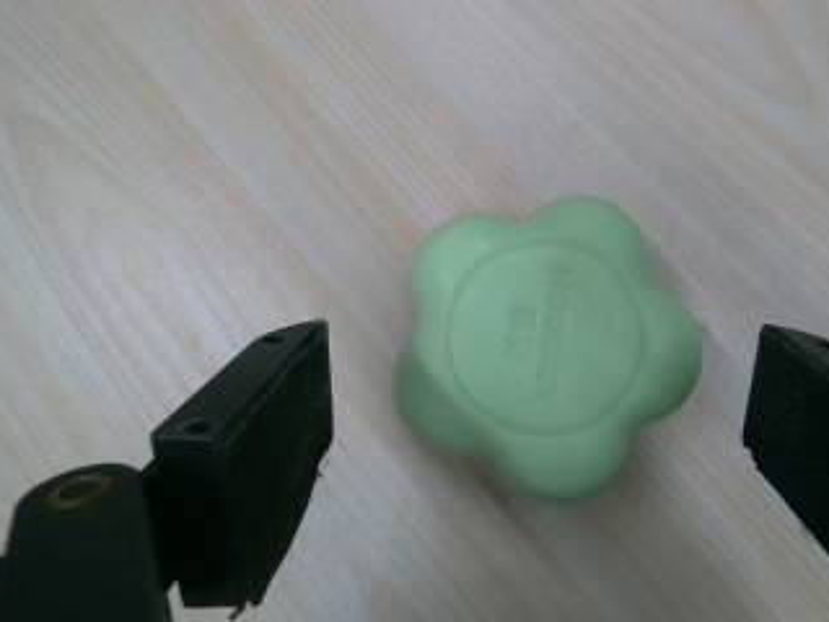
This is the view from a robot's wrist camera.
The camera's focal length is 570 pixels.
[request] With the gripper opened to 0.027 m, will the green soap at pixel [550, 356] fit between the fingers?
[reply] nope
